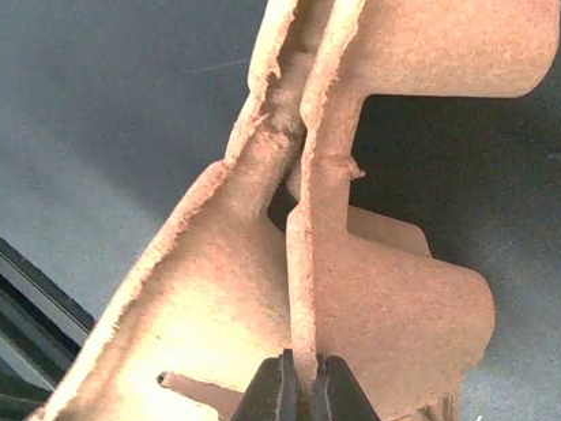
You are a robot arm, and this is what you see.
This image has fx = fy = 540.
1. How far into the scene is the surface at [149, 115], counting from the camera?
Around 20 cm.
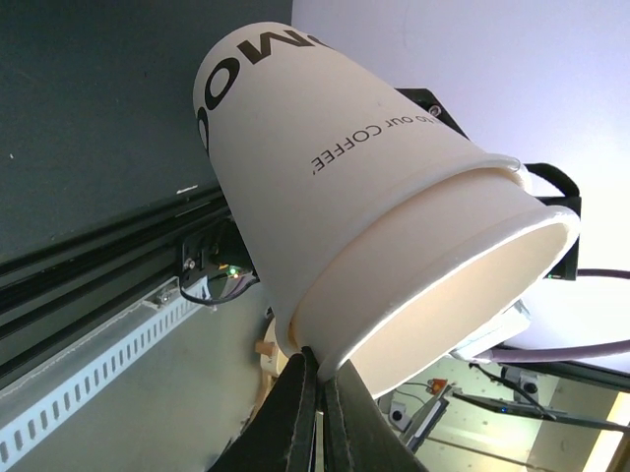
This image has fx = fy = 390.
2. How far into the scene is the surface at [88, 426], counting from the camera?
Around 37 cm.
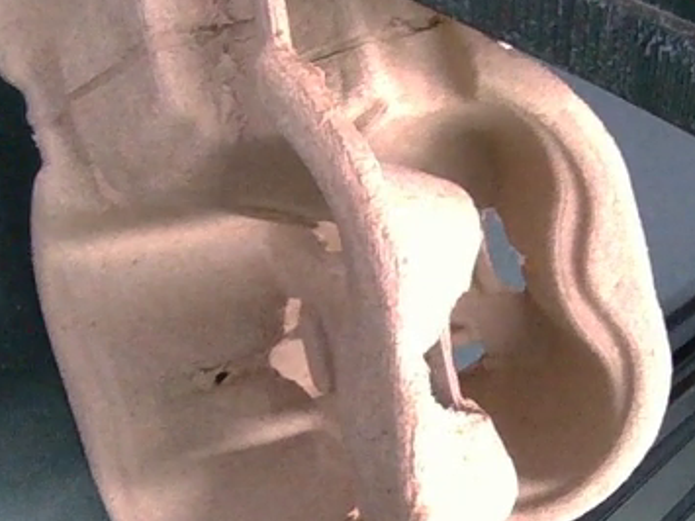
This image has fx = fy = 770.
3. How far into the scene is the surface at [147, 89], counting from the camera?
Around 10 cm.
